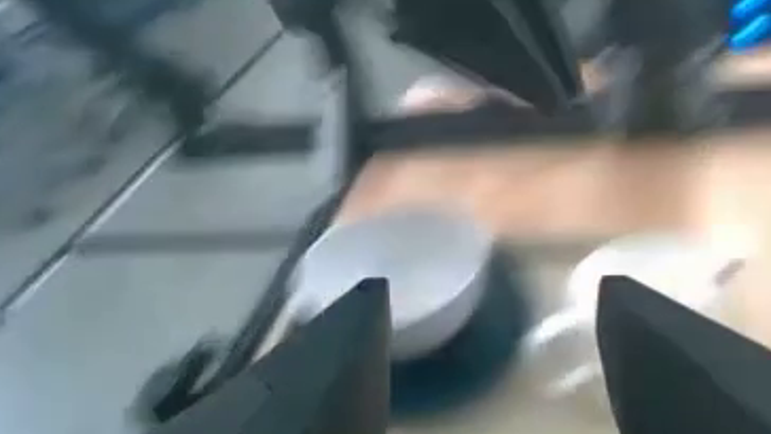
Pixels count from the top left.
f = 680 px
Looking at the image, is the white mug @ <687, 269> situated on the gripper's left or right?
right
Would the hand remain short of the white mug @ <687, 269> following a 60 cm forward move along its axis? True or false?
false
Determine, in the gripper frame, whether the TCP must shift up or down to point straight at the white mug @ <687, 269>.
down
